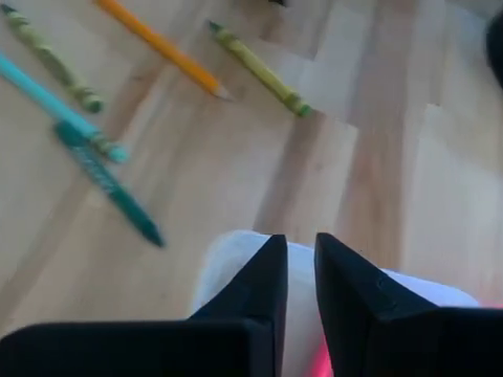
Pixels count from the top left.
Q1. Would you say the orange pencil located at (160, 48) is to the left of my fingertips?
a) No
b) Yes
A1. b) Yes

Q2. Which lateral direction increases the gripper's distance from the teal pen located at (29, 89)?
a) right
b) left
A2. a) right

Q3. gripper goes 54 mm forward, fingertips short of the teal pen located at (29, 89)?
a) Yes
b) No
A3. a) Yes

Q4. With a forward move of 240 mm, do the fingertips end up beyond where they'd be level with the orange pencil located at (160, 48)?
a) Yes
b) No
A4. a) Yes

